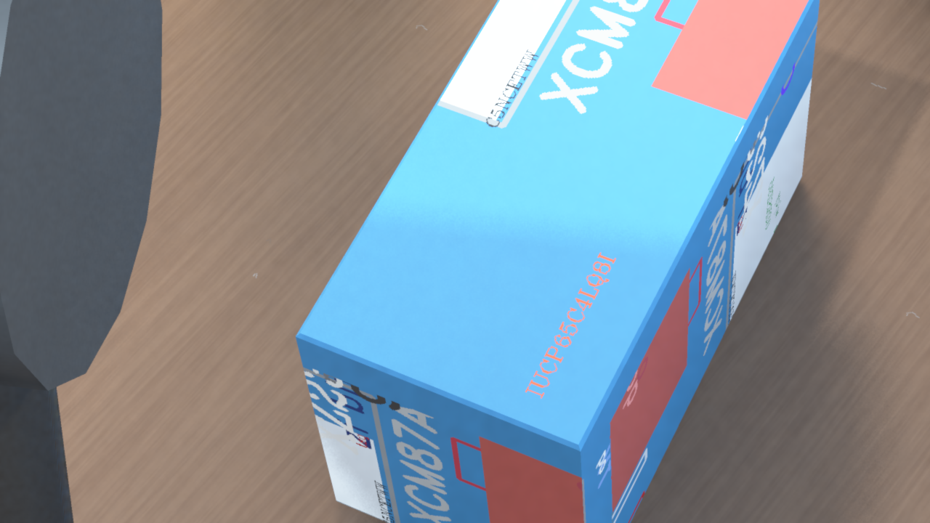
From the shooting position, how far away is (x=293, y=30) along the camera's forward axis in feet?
2.036

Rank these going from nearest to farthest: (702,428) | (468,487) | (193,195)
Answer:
(468,487) < (702,428) < (193,195)

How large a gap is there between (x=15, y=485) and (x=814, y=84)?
32.8 cm

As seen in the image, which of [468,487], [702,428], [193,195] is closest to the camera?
[468,487]

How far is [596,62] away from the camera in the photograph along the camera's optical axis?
0.512m

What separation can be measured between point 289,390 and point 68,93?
281mm

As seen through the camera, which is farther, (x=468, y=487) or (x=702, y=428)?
(x=702, y=428)

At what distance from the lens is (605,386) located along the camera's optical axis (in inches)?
18.43

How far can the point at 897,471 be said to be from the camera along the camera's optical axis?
1.770 ft

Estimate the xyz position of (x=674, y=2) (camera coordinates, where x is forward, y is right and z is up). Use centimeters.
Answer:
(51.9, 4.7, 5.8)

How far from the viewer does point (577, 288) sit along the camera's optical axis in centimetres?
48.1

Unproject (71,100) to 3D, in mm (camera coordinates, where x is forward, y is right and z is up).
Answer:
(287, -48, 20)

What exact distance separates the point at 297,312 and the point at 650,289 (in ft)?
0.403

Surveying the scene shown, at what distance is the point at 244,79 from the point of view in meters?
0.613

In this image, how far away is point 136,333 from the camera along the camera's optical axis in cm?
57.3

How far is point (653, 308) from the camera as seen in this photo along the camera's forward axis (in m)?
0.478

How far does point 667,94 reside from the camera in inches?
19.91

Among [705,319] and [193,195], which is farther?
[193,195]

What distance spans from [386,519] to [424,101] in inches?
4.78

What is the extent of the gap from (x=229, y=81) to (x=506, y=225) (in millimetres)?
147

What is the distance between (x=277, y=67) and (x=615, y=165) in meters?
0.146

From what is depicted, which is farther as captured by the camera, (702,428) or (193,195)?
(193,195)

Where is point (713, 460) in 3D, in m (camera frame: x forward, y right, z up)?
(0.544, 0.058, -0.047)
